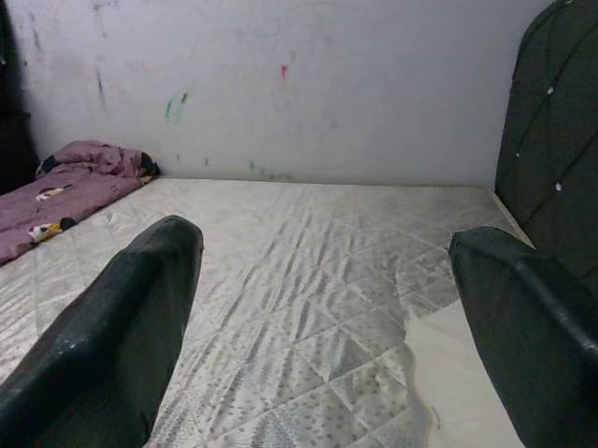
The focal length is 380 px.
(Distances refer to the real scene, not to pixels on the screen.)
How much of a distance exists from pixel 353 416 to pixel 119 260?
55.5cm

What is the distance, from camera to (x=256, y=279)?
0.852 m

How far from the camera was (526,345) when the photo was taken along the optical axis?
0.232 feet

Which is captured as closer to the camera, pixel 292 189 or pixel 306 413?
pixel 306 413

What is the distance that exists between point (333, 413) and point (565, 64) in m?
0.842

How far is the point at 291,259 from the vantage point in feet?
3.032

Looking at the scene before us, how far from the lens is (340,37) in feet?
3.927

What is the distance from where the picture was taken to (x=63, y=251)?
1017 mm

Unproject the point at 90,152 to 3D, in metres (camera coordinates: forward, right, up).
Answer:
(1.507, -0.829, 0.261)

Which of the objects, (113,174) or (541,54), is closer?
(541,54)

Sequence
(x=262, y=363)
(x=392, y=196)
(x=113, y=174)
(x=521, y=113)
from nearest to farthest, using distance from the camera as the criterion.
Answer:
(x=262, y=363) < (x=521, y=113) < (x=392, y=196) < (x=113, y=174)

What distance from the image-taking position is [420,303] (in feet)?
2.478

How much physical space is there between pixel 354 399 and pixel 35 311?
0.674m

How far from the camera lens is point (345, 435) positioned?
1.691 ft

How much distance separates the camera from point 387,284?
0.816m

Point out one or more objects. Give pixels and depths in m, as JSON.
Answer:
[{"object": "tufted headboard", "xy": [551, 102], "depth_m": 0.858}]

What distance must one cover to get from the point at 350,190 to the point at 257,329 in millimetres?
713

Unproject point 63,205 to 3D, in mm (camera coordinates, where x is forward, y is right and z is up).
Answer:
(1236, -769, 40)
